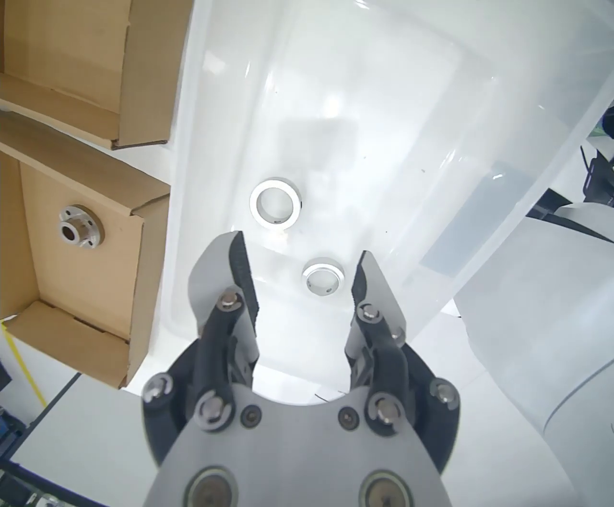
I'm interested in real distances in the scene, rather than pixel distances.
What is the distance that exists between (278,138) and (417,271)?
198 millimetres

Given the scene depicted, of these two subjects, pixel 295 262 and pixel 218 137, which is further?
pixel 295 262

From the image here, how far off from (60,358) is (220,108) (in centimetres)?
42.3

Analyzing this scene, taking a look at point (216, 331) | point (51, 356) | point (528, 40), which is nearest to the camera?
point (216, 331)

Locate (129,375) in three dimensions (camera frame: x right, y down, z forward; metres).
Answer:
(-0.249, 0.173, 0.321)

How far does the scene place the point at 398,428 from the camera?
0.179 feet

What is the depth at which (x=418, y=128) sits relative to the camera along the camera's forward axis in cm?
18.7

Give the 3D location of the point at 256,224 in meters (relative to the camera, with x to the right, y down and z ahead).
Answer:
(-0.046, -0.034, 0.246)

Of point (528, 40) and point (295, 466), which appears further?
point (528, 40)

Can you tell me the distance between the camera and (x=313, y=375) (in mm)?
217

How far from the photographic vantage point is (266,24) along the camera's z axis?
16.5 cm

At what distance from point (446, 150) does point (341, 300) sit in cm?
18.7

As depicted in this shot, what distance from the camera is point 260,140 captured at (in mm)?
206

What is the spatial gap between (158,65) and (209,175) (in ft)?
0.30

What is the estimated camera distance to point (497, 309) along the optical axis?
24.1 centimetres

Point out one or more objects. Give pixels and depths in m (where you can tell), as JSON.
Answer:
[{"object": "larger silver ring", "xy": [275, 206]}, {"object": "small silver metal ring", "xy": [323, 274]}, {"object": "shallow clear plastic tray", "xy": [432, 143]}, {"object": "flanged silver hub", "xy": [75, 232], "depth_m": 0.250}]

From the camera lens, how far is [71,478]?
0.47 m

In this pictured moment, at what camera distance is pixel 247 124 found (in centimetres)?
20.1
